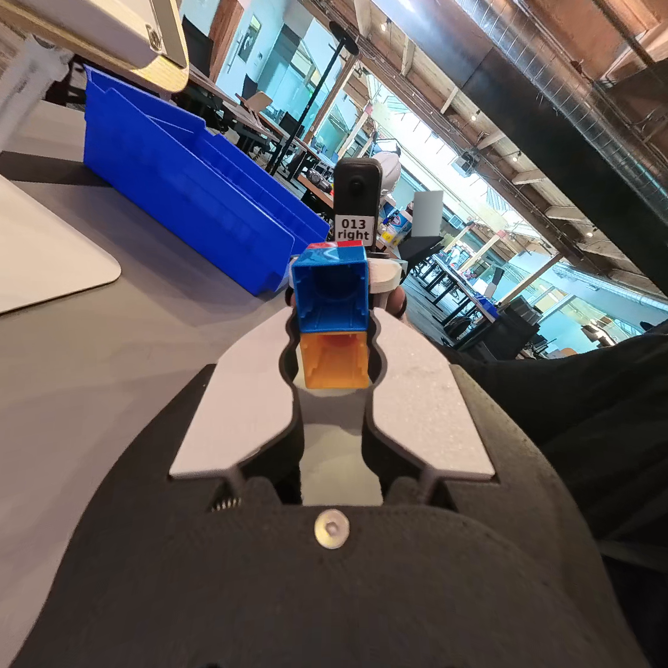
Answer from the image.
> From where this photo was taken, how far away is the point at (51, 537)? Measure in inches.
around 5.1 inches
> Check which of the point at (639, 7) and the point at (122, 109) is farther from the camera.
the point at (639, 7)
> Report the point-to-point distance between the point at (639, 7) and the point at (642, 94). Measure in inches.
around 27.1 inches
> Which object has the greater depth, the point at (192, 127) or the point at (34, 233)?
the point at (192, 127)
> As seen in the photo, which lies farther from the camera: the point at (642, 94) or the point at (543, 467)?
the point at (642, 94)
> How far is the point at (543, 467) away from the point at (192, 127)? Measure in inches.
around 24.1 inches
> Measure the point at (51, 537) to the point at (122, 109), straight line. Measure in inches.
around 15.4 inches
